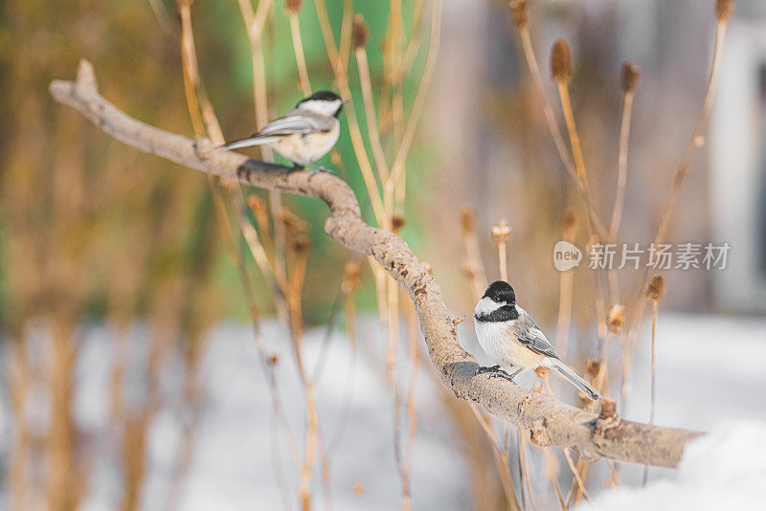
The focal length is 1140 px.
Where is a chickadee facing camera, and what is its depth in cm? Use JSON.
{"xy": [517, 339], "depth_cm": 83.6}
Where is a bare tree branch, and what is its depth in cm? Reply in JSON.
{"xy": [409, 276], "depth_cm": 91.6}
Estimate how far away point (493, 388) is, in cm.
79.6
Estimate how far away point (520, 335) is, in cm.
83.7
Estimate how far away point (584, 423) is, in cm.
74.9
